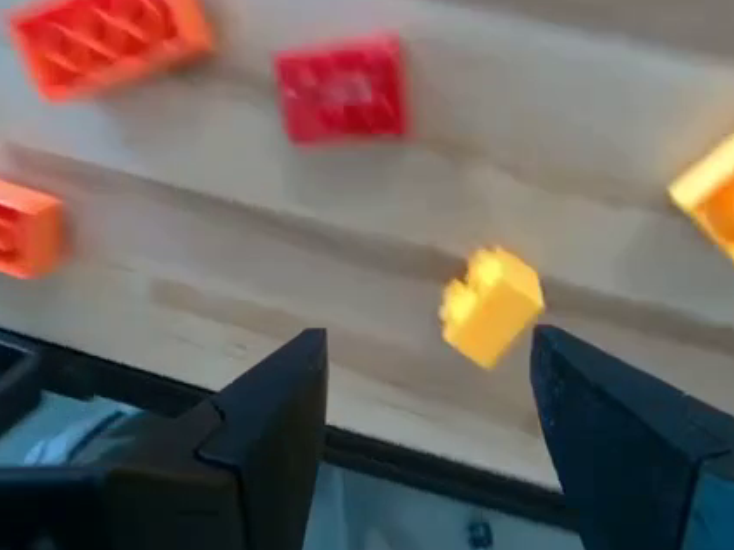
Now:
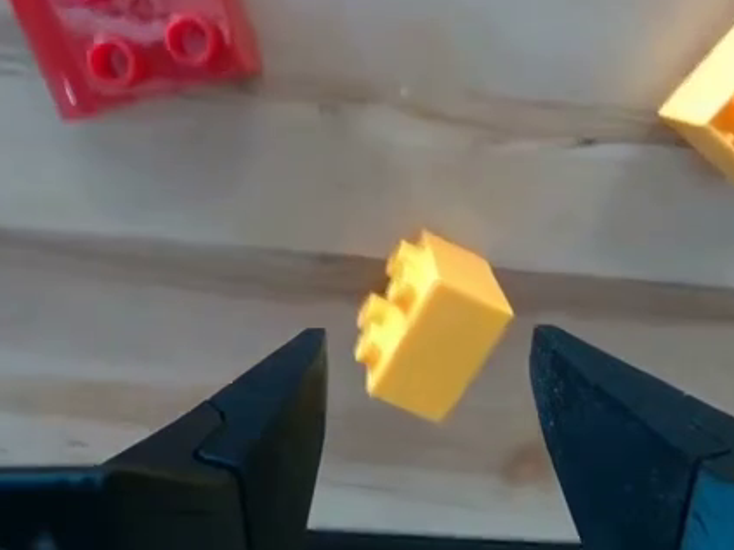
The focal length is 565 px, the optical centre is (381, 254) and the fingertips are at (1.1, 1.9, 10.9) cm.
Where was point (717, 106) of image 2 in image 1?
[699, 195]
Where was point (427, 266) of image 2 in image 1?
[495, 267]
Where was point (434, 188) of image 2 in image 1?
[509, 218]
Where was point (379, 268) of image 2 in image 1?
[462, 263]
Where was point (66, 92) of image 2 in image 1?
[295, 132]
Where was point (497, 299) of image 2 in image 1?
[537, 297]
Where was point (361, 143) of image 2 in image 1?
[465, 183]
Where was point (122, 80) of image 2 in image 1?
[331, 131]
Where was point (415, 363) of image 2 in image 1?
[477, 327]
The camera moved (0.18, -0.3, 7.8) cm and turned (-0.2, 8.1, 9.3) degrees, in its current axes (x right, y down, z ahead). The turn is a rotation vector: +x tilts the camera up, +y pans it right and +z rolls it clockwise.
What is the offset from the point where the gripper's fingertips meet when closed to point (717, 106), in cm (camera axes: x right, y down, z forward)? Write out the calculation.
In image 1: (699, 195)
Lens distortion: small
With the camera's turn undone = (699, 195) rotated by (0.2, -8.1, -9.3) degrees = (589, 156)
Parallax in x = 589 − 717 = -128 px
Pixels from centre = 589 − 381 = 208 px
Depth = (focal length × move right − pixels from centre × move ahead) / parallax = (565 × 0.18 − 208 × 7.8) / (-128) = (101.7 − 1622.4) / (-128) = -1520.7 / (-128) = 11.9 cm
Right of the camera = (x − centre x) × depth / focal length = (717 − 381) × 11.9 / 565 = 7.1 cm
Down from the camera = (y − centre y) × depth / focal length = (106 − 254) × 11.9 / 565 = -3.1 cm
From the fingertips = (right, down, depth) − fingertips = (7.1, -3.1, 11.9) − (1.1, 1.9, 10.9) = (6.0, -5.0, 1.0) cm
If I closed now, would that point be between the fingertips? no
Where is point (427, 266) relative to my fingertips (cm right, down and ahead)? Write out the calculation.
In image 1: (495, 267)
Lens distortion: small
With the camera's turn undone = (495, 267) rotated by (0.2, -8.1, -9.3) degrees = (414, 253)
Parallax in x = 414 − 427 = -13 px
Pixels from centre = 414 − 381 = 33 px
Depth = (focal length × move right − pixels from centre × move ahead) / parallax = (565 × 0.18 − 33 × 7.8) / (-13) = (101.7 − 257.4) / (-13) = -155.7 / (-13) = 12.0 cm
Right of the camera = (x − centre x) × depth / focal length = (427 − 381) × 12.0 / 565 = 1.0 cm
Down from the camera = (y − centre y) × depth / focal length = (266 − 254) × 12.0 / 565 = 0.3 cm
From the fingertips = (right, down, depth) − fingertips = (1.0, 0.3, 12.0) − (1.1, 1.9, 10.9) = (-0.1, -1.6, 1.1) cm
If I closed now, would that point be between the fingertips? maybe
